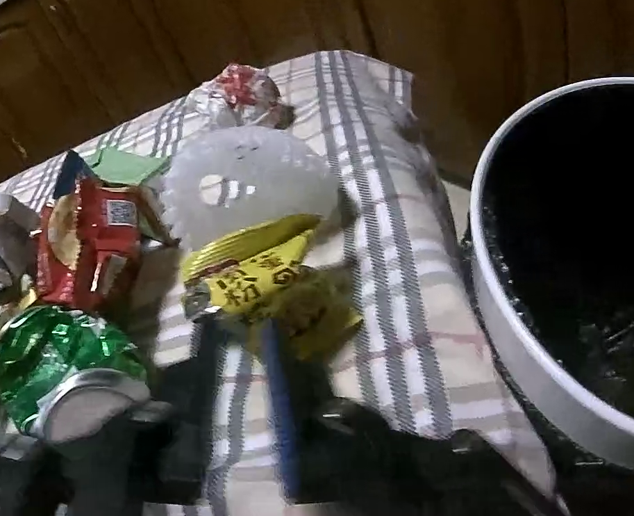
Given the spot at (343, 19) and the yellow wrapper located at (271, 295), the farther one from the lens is the spot at (343, 19).
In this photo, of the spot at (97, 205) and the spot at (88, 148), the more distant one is the spot at (88, 148).
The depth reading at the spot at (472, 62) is 61.7 cm.
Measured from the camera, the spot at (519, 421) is 13.4 cm away.
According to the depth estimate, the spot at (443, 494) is 7.4 cm from the camera.
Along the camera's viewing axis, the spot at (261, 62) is 109.9 cm out.
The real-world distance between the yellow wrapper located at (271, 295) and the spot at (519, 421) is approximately 10.4 cm.
